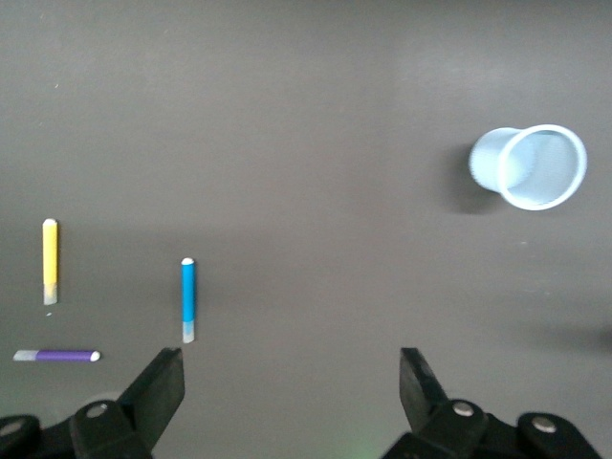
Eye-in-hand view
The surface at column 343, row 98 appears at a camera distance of 47.0 centimetres.
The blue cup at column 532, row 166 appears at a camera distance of 45.9 centimetres.
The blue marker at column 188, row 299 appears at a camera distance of 54.1 centimetres.
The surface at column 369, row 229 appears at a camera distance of 51.1 centimetres.
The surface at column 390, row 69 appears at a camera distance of 45.8 centimetres.
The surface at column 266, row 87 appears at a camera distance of 47.1 centimetres.
